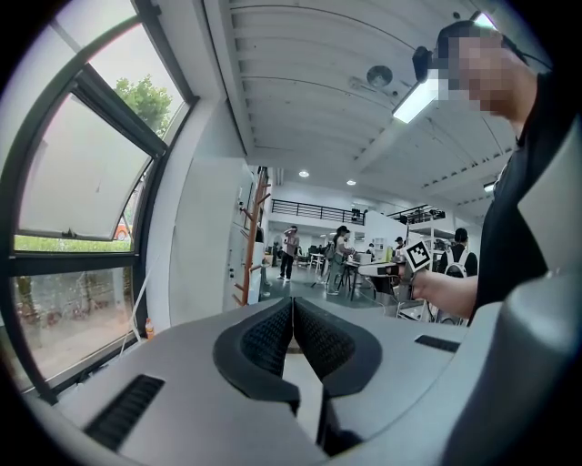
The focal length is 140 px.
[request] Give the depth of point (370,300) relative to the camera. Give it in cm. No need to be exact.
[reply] 270 centimetres
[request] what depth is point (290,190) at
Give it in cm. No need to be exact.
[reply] 487 centimetres
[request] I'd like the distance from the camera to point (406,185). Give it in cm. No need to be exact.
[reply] 252 centimetres
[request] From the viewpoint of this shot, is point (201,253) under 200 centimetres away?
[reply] yes
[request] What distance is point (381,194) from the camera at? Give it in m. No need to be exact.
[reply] 4.16 metres
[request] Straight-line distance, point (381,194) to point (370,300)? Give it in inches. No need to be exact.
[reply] 137 inches
